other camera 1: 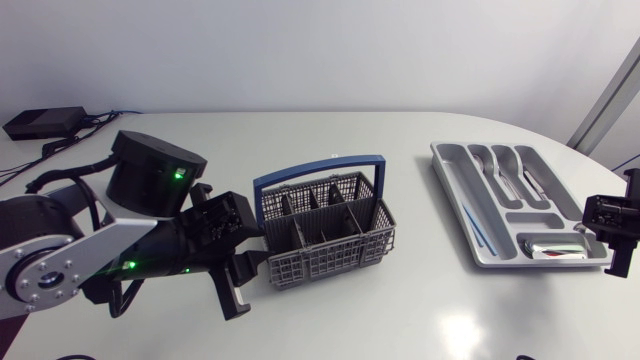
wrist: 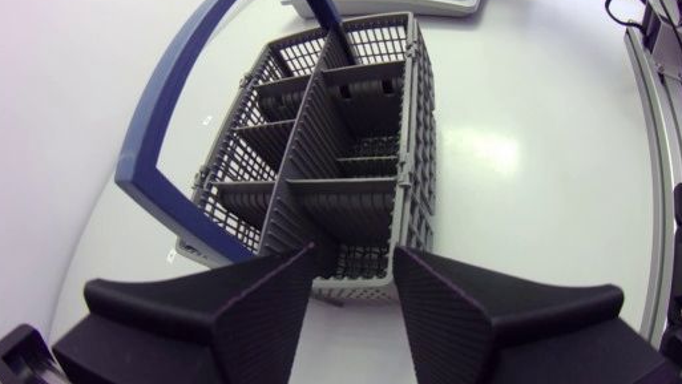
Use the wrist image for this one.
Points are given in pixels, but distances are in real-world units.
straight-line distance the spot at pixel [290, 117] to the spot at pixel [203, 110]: 312mm
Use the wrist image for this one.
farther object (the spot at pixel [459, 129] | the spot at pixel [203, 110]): the spot at pixel [203, 110]
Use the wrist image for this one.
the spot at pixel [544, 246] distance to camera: 205mm
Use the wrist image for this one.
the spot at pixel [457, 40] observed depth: 350mm
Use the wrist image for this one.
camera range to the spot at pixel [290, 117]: 264mm
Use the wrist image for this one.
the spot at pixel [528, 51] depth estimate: 300mm
